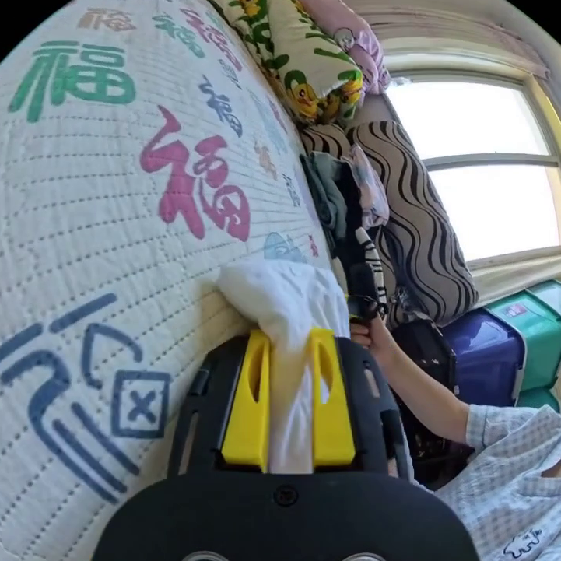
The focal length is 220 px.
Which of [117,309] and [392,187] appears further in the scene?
[392,187]

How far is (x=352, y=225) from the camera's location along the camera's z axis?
2.237 feet

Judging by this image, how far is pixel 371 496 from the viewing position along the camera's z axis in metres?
0.033

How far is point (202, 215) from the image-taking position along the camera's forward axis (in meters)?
0.148

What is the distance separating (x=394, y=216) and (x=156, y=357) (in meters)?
1.049

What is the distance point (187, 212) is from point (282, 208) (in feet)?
0.654

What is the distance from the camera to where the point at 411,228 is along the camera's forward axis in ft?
2.910

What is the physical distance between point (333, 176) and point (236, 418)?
75.9 cm

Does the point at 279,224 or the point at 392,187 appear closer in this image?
the point at 279,224

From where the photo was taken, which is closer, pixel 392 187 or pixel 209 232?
pixel 209 232

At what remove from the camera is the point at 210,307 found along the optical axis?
0.131 meters

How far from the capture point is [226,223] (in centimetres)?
17.1

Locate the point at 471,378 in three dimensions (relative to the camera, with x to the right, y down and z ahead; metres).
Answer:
(0.753, 0.346, 0.591)

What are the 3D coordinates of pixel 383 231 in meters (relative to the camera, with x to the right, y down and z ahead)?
(0.469, -0.242, 0.947)

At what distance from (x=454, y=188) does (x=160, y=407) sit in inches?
65.48

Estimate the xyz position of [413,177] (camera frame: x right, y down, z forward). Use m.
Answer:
(0.599, -0.506, 0.860)

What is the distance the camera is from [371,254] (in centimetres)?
62.1

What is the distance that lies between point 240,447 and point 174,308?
0.077 m

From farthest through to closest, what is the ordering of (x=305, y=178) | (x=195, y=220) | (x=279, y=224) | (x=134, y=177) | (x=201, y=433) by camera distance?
1. (x=305, y=178)
2. (x=279, y=224)
3. (x=195, y=220)
4. (x=134, y=177)
5. (x=201, y=433)

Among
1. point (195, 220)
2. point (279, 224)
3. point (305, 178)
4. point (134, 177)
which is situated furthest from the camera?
point (305, 178)

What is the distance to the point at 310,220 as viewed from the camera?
19.10 inches

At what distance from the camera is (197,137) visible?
16.3 cm
